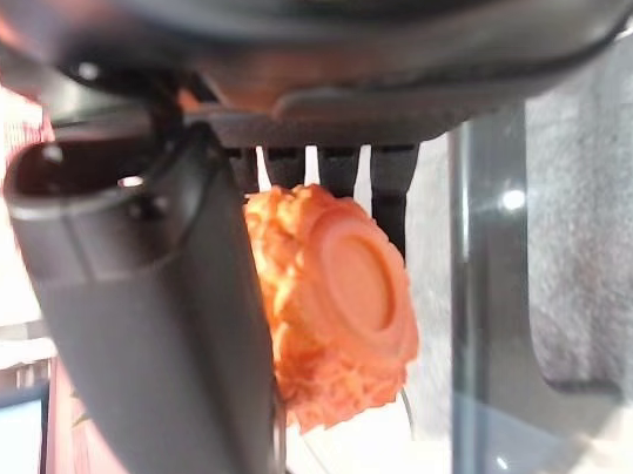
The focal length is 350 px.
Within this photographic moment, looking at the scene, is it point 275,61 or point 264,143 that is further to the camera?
point 264,143

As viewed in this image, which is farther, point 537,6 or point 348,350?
point 348,350

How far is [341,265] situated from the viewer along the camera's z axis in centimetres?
11.7

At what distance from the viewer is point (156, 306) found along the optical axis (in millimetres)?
49

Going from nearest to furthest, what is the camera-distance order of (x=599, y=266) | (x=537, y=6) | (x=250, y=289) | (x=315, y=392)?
(x=537, y=6) → (x=250, y=289) → (x=315, y=392) → (x=599, y=266)

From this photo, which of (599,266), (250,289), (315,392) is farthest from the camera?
(599,266)

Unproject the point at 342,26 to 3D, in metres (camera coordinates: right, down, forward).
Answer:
(0.003, -0.027, 0.046)

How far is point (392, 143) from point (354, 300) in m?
0.050

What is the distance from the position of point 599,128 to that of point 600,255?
0.082m

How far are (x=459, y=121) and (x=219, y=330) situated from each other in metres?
0.072

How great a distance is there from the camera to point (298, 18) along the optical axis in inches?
1.75

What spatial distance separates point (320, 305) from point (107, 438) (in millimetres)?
61

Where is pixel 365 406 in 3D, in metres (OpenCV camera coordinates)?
(0.015, 0.052, 0.109)

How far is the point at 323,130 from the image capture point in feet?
0.299

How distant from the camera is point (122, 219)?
0.044m

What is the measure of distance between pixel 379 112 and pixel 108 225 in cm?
4.6

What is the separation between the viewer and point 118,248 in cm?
4.5

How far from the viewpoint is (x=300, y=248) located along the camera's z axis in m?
0.111

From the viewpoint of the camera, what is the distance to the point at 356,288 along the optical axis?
0.385ft

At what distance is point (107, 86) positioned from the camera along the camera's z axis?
5.1 cm

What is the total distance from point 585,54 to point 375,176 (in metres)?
0.079

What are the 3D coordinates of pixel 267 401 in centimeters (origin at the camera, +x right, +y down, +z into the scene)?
(-1.1, 3.6, 7.6)

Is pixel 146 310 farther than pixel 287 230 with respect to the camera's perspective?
No
